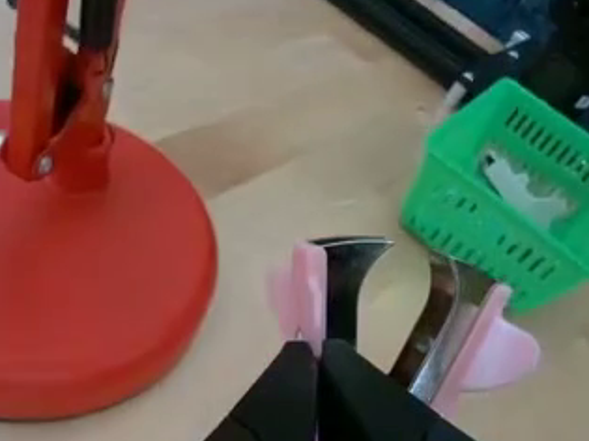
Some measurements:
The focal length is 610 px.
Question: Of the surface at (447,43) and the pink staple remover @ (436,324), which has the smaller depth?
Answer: The pink staple remover @ (436,324).

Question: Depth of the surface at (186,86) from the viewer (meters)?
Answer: Around 0.383 meters.

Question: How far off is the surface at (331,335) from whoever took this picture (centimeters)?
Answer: Around 12.0 centimeters.

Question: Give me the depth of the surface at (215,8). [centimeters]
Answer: Around 47.6 centimeters.

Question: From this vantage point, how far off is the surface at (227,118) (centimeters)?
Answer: Around 37.6 centimeters.

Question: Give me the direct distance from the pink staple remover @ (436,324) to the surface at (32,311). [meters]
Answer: Around 0.139 meters.

